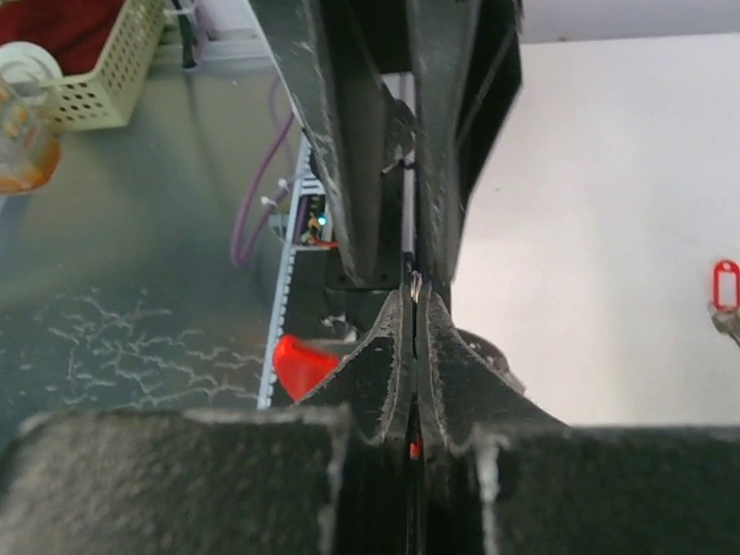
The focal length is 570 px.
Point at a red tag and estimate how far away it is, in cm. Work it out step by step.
Position in the image: (726, 274)
Opposite edges: (727, 260), (727, 309)
Apparent span = 309 − 260 = 49 px
Physical span ≈ 4.4 cm
Distance = focal length × physical span / apparent span = 570 × 4.4 / 49 = 51.2 cm
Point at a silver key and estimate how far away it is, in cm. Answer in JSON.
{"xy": [730, 323], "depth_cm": 48.9}
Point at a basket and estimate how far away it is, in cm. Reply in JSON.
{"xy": [91, 98], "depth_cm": 63.7}
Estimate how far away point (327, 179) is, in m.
0.16
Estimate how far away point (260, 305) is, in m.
0.53
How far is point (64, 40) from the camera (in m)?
0.72
